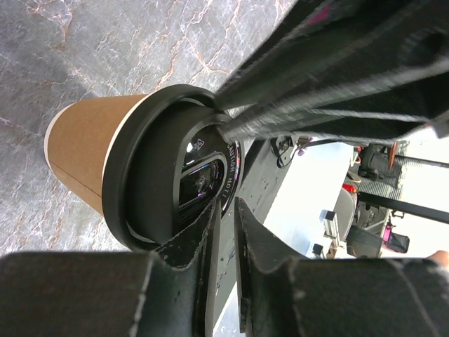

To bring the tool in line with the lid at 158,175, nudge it left.
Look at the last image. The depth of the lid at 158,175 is 10.6 centimeters.
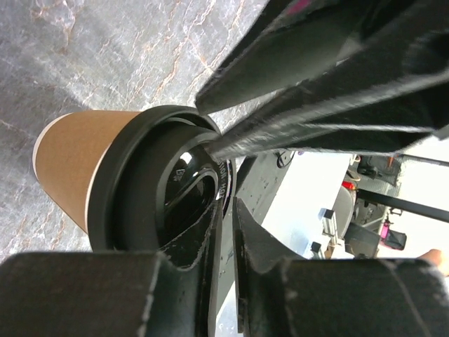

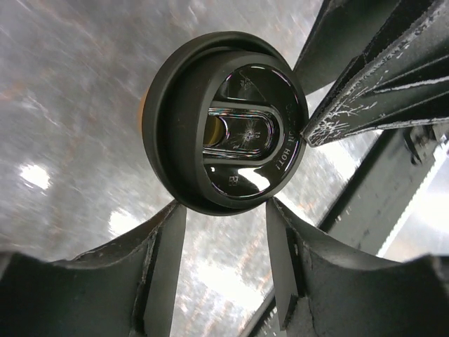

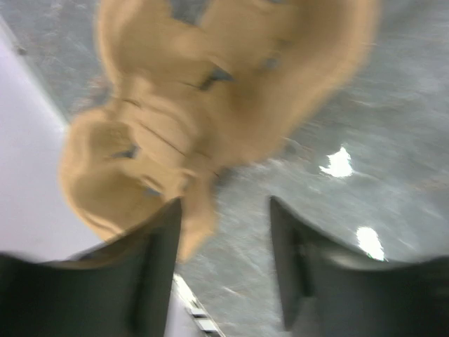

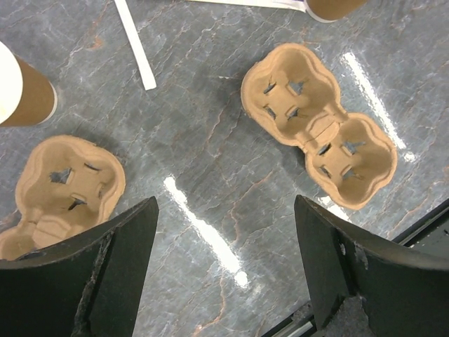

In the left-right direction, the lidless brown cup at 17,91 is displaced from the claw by 18.9 centimeters to the left.
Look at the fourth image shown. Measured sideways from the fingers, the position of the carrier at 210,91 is 0.8 centimeters to the left.
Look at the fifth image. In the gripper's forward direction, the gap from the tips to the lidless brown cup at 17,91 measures 13.1 centimeters.
